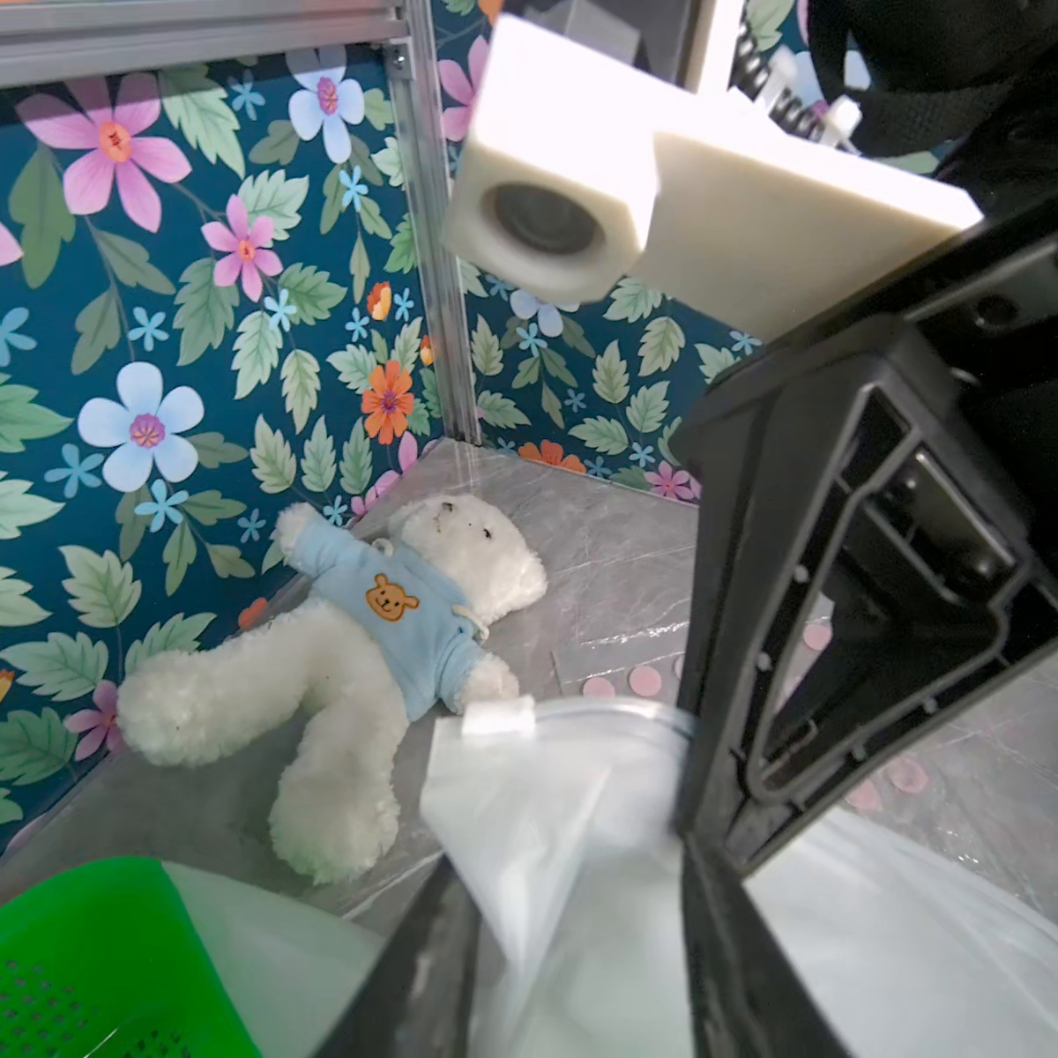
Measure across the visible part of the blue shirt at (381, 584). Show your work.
True span ≈ 15.6 cm
Endpoints: (336, 526), (461, 688)
Span in the image = sqrt((461 - 336)^2 + (688 - 526)^2) = 205 px
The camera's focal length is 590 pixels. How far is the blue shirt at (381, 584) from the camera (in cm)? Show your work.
Depth = focal length * true span / span in the image = 590 * 15.6 / 205 = 44.9 cm
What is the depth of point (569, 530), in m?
0.641
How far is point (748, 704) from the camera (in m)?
0.097
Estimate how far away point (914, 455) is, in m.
0.097
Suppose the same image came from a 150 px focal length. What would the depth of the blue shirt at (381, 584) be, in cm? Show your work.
Depth = focal length * true span / span in the image = 150 * 15.6 / 205 = 11.4 cm
